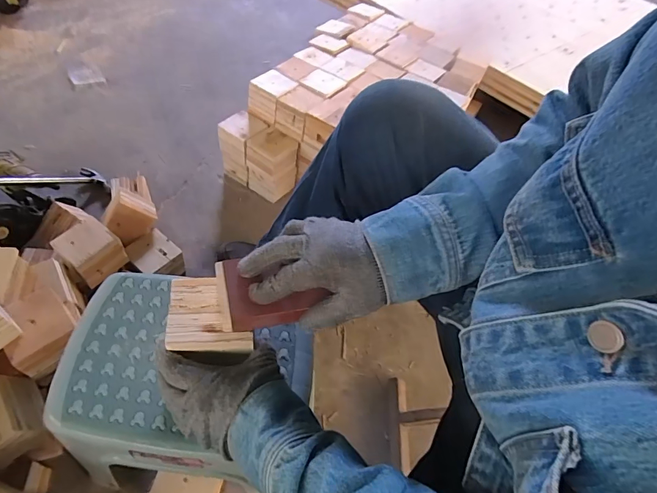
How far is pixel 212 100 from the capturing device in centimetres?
135.0

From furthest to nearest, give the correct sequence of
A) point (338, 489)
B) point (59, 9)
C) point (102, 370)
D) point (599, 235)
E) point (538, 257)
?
point (59, 9)
point (102, 370)
point (338, 489)
point (538, 257)
point (599, 235)

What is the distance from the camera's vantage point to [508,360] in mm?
255

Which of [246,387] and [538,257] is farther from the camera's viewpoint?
[246,387]

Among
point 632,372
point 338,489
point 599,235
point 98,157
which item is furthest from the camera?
point 98,157

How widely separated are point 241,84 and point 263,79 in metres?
0.487

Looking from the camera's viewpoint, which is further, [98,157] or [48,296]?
[98,157]

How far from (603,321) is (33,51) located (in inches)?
72.55

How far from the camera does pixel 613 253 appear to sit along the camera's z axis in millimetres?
236

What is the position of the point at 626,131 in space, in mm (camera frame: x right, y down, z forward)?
(153, -59, 221)

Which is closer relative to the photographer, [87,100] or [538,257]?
[538,257]

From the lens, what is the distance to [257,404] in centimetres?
36.9

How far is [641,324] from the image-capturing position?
206 millimetres

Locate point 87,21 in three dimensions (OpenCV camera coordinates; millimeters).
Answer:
(-991, -926, 1519)

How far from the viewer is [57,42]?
141.2 cm

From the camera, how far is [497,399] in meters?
0.252

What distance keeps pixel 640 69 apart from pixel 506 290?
0.150 meters

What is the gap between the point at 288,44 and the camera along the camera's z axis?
1.601 metres

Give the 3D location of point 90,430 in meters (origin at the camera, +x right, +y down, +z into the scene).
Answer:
(-0.267, 0.206, 0.414)

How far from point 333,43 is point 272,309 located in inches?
39.90

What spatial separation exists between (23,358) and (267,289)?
404 mm

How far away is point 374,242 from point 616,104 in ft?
0.662

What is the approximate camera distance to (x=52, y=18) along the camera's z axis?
1.518m
